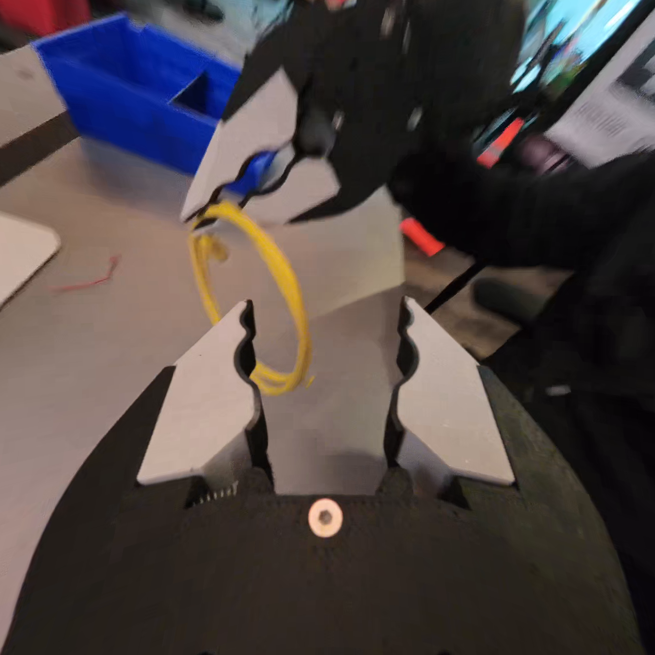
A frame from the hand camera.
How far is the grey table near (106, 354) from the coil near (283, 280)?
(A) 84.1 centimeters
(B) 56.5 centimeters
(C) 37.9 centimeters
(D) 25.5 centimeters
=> (D) 25.5 centimeters
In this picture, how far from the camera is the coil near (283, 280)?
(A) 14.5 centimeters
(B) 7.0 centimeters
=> (A) 14.5 centimeters
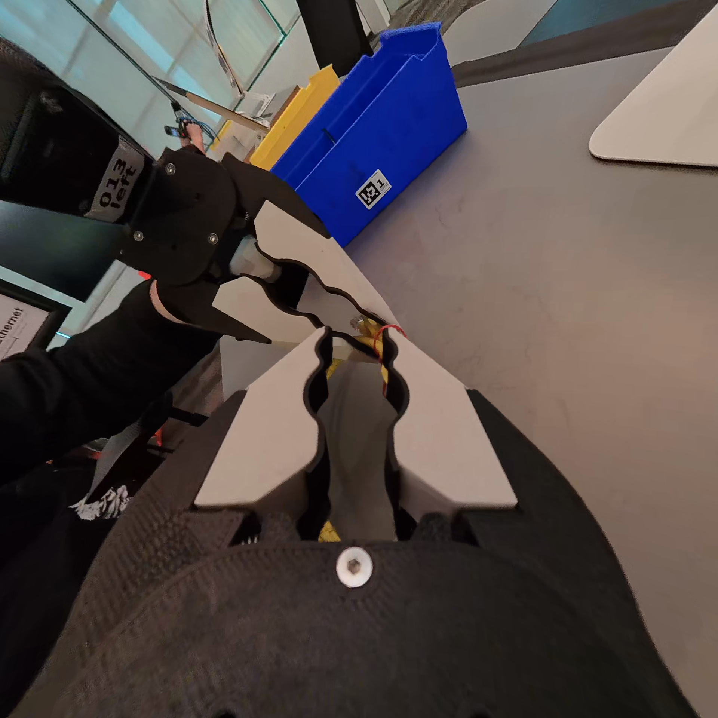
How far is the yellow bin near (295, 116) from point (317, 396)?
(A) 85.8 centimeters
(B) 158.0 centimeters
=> (A) 85.8 centimeters
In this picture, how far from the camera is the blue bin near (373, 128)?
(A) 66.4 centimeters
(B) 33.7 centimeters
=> (B) 33.7 centimeters
